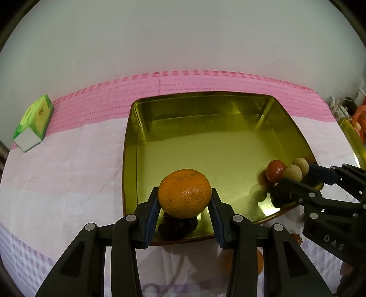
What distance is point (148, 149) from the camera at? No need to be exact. 191 mm
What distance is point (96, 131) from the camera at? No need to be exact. 210 mm
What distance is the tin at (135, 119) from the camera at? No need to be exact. 178 mm
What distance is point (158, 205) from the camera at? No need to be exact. 102 mm
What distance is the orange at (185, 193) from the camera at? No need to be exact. 92 mm
